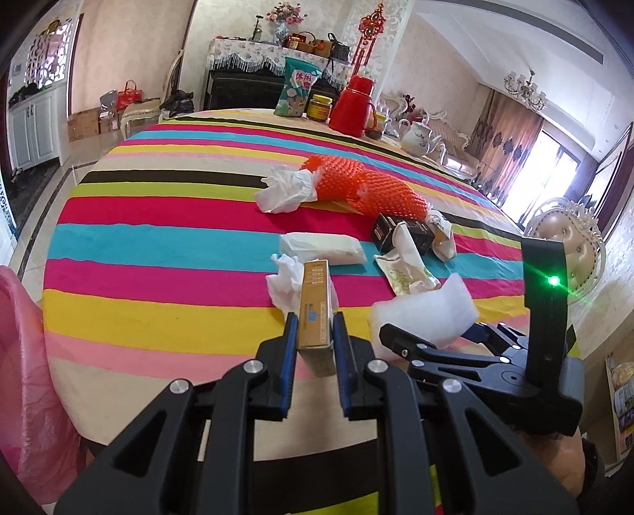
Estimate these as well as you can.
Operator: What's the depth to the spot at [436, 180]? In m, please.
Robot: Looks like 0.714 m.
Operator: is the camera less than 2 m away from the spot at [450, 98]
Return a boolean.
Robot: False
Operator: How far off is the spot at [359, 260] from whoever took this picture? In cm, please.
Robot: Around 27.1 cm.
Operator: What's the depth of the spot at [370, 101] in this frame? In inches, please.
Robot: I'd estimate 28.9 in.
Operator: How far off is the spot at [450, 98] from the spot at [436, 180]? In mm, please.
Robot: The distance is about 4594 mm.
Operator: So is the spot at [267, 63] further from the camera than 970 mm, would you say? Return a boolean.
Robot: True
